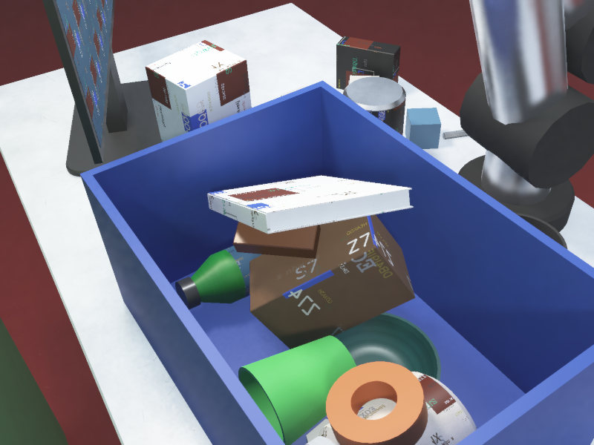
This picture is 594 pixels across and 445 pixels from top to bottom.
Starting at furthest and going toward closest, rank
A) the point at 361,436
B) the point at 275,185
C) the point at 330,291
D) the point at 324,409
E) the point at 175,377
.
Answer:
the point at 275,185
the point at 175,377
the point at 330,291
the point at 324,409
the point at 361,436

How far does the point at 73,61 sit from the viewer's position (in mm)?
557

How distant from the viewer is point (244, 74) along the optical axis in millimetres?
642

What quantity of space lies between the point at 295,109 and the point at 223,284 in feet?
0.624

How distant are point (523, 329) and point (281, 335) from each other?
206 millimetres

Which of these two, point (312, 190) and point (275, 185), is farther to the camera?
point (275, 185)

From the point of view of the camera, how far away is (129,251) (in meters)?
0.499

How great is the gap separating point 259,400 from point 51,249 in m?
0.342

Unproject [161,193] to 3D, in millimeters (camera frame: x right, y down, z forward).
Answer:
(-129, -28, 611)

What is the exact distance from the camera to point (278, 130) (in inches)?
25.65

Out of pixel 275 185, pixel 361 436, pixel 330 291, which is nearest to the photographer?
pixel 361 436

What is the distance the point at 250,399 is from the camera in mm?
385

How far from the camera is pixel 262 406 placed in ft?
1.762

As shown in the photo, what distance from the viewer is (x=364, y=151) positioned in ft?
2.073

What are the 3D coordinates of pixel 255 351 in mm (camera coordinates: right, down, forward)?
(-40, 124, 615)

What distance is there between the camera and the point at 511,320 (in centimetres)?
54.2

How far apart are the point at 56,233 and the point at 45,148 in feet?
0.609

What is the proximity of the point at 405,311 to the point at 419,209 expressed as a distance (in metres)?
0.115

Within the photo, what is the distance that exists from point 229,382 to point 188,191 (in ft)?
0.903

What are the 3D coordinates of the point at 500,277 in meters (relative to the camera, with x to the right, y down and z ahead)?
(0.169, 0.046, 0.531)

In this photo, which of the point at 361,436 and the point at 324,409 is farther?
the point at 324,409

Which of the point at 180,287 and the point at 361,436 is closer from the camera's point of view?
the point at 361,436

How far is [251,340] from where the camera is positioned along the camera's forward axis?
2.052ft
